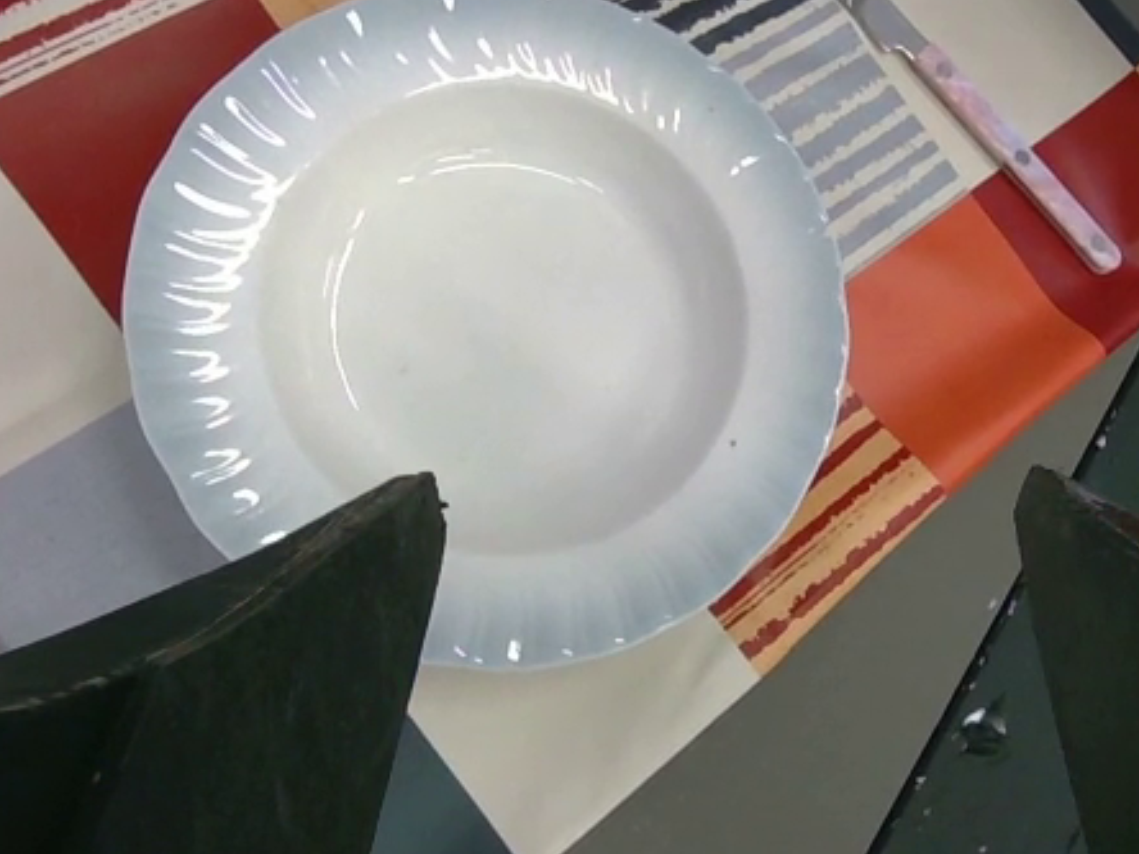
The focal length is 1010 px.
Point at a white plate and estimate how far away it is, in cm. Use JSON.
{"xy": [475, 234], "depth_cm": 32.4}
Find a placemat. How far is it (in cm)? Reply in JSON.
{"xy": [34, 106], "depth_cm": 29.7}
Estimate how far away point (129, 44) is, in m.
0.307
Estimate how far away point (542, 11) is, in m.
0.317
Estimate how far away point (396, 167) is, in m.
0.315
